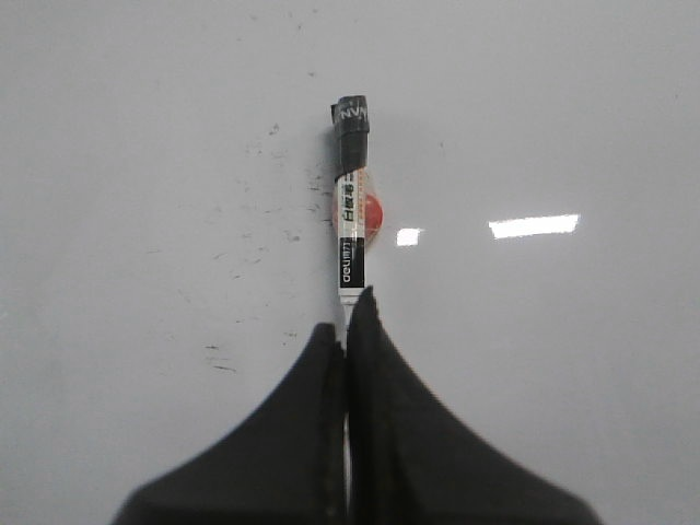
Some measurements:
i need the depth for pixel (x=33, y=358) Approximately 0.337 meters.
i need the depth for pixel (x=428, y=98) Approximately 0.337 meters.
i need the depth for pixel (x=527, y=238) Approximately 0.323 meters.
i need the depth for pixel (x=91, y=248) Approximately 0.340 meters.
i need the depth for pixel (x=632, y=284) Approximately 0.316 meters.
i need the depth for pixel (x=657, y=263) Approximately 0.317 meters.
